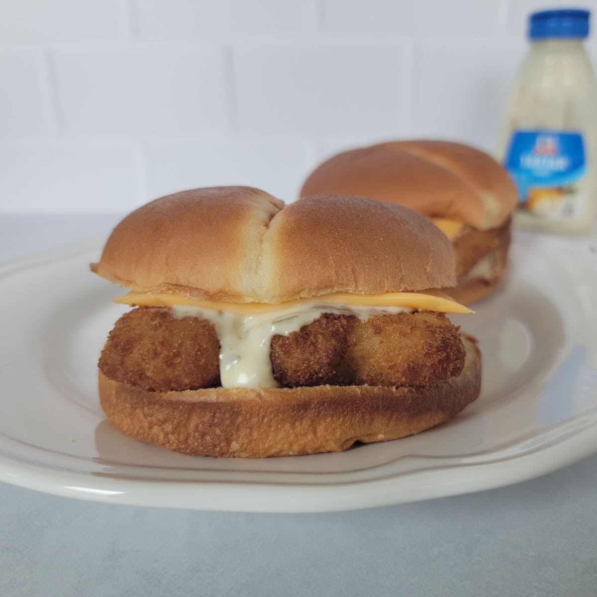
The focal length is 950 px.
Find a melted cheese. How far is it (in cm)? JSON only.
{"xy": [302, 304], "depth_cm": 28.2}
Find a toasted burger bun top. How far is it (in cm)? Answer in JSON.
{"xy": [273, 247], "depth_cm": 27.7}
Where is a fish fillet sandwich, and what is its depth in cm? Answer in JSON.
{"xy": [282, 324], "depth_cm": 28.0}
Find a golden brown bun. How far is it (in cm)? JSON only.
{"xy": [287, 414], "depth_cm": 27.1}
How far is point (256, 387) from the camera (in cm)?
27.3
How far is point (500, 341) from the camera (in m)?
0.367
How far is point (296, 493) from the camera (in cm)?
23.7
